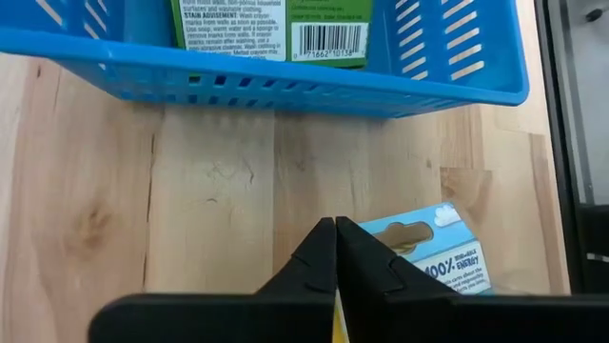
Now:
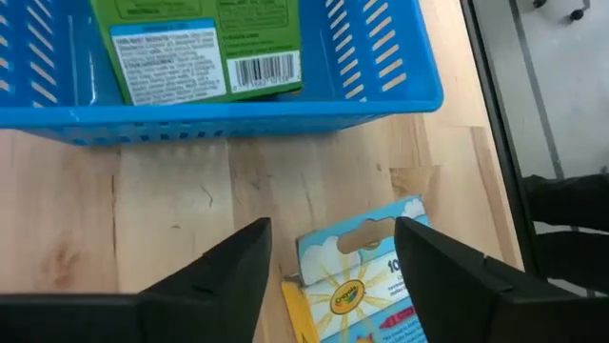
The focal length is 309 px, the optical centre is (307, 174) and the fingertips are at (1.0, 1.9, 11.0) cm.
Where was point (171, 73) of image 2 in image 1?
[231, 30]
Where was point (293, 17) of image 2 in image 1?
out of view
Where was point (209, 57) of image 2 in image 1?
[274, 17]
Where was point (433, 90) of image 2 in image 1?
[517, 82]
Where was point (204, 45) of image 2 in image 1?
[270, 2]
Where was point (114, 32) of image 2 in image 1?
out of view
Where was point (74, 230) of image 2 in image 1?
[110, 187]
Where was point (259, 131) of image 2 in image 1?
[312, 107]
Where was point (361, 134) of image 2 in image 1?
[413, 127]
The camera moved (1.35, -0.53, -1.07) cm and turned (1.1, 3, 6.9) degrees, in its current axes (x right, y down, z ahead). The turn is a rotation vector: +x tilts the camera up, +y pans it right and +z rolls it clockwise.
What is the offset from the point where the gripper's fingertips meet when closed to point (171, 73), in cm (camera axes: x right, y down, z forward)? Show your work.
Same point in image 1: (231, 30)
Lens distortion: small
With the camera's turn undone = (231, 30) rotated by (-1.1, -3, -6.9) degrees = (198, 46)
Disparity in x = 198 − 171 = 27 px
Pixels from centre = 198 − 307 = -109 px
Depth = (focal length × move right − pixels from centre × move ahead) ÷ disparity = (309 × 1.35 − (-109) × (-1.07)) ÷ 27 = (417.15 − 116.63) ÷ 27 = 300.52 ÷ 27 = 11.1 cm
Right of the camera = (x − centre x) × depth ÷ focal length = (171 − 307) × 11.1 ÷ 309 = -4.9 cm
Down from the camera = (y − centre y) × depth ÷ focal length = (73 − 174) × 11.1 ÷ 309 = -3.6 cm
Offset = (right, down, depth) − fingertips = (-4.9, -3.6, 11.1) − (1.0, 1.9, 11.0) = (-5.9, -5.5, 0.1) cm
Between the fingers? no
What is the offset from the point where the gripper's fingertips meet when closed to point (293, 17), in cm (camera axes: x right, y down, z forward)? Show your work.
Same point in image 1: out of view, so can't triangulate
Depth by eye ≈ 12.2 cm
Right of the camera = (x − centre x) × depth ÷ focal length = (293 − 307) × 12.2 ÷ 309 = -0.6 cm
Down from the camera = (y − centre y) × depth ÷ focal length = (17 − 174) × 12.2 ÷ 309 = -6.2 cm
Offset = (right, down, depth) − fingertips = (-0.6, -6.2, 12.2) − (1.0, 1.9, 11.0) = (-1.6, -8.1, 1.2) cm
Between the fingers? no
